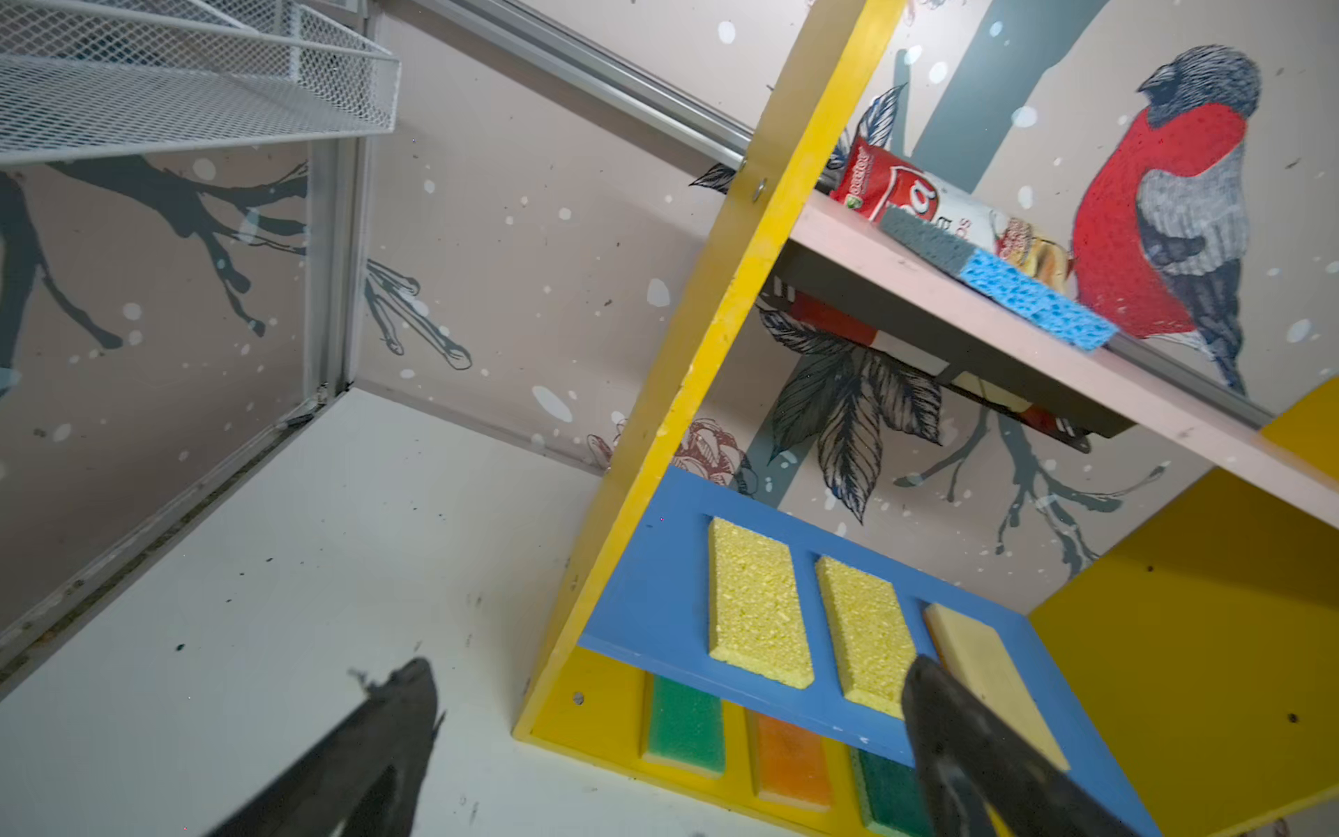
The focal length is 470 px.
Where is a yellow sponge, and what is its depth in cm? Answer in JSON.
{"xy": [755, 635], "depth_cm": 33.9}
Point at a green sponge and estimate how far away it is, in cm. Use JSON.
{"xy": [876, 774], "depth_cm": 44.0}
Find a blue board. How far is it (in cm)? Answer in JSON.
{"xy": [648, 620], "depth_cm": 33.0}
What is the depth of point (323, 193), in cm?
48.7
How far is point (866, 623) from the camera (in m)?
0.396
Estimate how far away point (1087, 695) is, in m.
0.454
